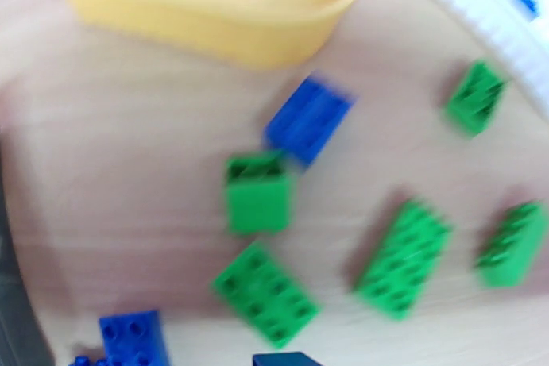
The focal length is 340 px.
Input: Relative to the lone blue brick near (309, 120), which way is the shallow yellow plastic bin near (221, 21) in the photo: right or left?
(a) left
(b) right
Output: (a)
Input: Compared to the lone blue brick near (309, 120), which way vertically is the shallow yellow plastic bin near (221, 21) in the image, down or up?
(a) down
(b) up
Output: (b)
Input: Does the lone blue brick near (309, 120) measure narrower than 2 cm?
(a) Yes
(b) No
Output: (b)
